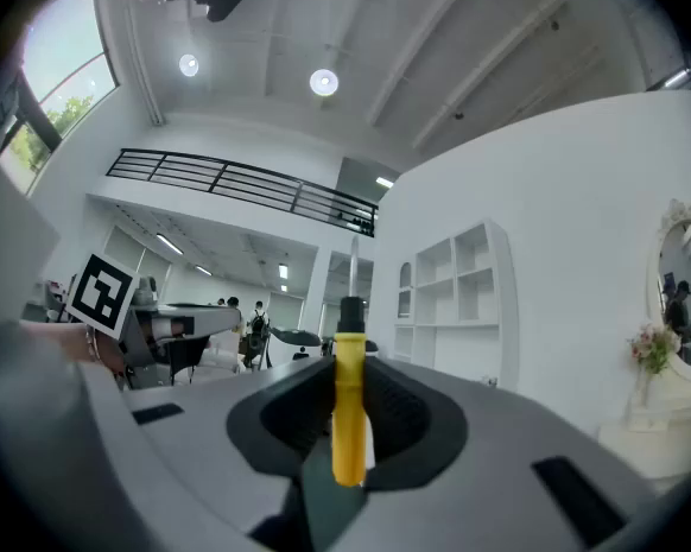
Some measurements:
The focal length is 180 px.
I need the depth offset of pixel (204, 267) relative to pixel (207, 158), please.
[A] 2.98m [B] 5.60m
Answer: [A] 2.98m
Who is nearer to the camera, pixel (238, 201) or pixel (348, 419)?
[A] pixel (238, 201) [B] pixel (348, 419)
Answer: [B] pixel (348, 419)
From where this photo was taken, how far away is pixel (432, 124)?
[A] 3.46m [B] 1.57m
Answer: [A] 3.46m
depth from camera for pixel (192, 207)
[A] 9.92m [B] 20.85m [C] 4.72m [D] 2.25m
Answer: [D] 2.25m
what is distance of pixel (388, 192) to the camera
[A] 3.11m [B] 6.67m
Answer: [A] 3.11m
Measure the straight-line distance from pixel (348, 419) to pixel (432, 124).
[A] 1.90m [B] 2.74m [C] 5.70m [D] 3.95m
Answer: [C] 5.70m
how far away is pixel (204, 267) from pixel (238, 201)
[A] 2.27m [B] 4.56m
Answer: [B] 4.56m
